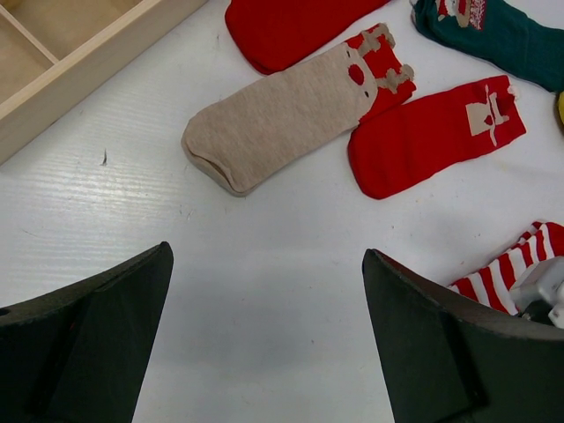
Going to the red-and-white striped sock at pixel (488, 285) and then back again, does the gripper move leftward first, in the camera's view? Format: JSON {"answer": "no"}
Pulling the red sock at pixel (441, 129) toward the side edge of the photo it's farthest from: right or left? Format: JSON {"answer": "left"}
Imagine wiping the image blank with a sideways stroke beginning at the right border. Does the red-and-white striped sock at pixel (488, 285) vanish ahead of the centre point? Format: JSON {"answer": "yes"}
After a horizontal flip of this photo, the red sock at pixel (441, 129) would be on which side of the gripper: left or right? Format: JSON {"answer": "left"}
